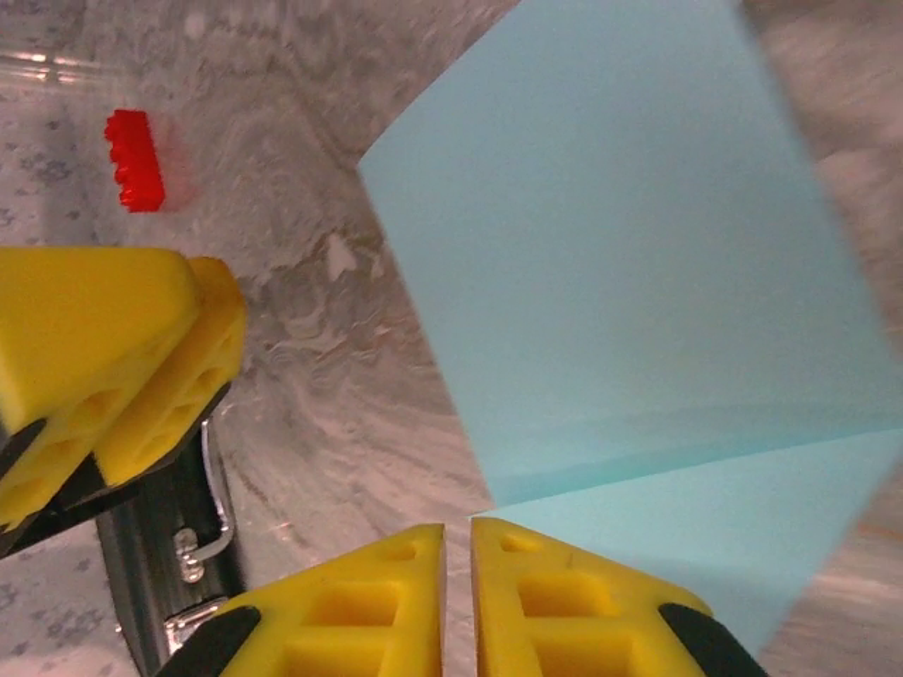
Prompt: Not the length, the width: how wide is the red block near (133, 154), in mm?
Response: Close to 27mm.

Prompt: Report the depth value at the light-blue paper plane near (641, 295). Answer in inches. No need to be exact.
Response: Estimated at 5in.

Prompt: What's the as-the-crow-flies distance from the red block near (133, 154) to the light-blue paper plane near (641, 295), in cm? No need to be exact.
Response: About 39cm apart.

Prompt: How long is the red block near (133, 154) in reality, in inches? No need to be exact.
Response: Best guess, 3in.

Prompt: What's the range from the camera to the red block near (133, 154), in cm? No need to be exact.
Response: The camera is 38cm from the red block near (133, 154).

